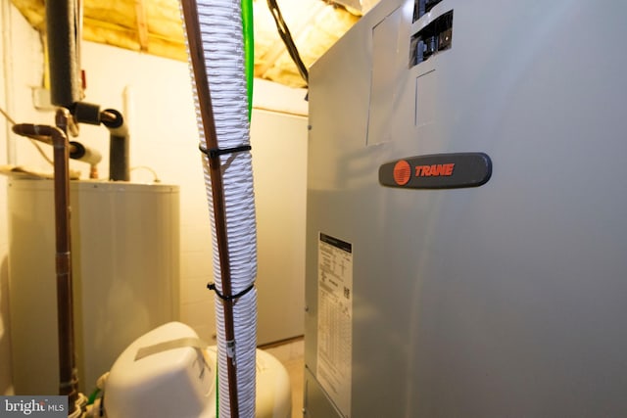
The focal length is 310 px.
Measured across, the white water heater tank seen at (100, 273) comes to 22 in.
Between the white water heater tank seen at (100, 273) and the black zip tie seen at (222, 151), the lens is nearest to the black zip tie.
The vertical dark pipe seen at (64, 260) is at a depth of 32 in.
